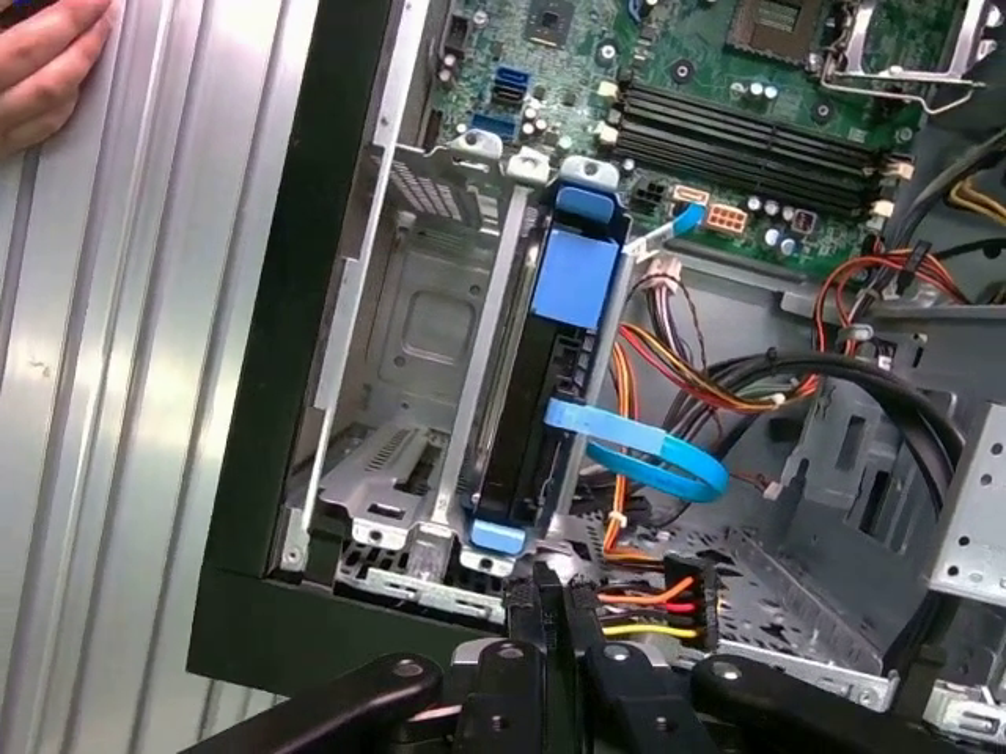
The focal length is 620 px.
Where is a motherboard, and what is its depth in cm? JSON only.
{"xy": [700, 95], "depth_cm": 31.7}
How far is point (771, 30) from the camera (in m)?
0.311
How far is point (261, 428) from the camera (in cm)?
17.6
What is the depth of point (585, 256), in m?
0.187
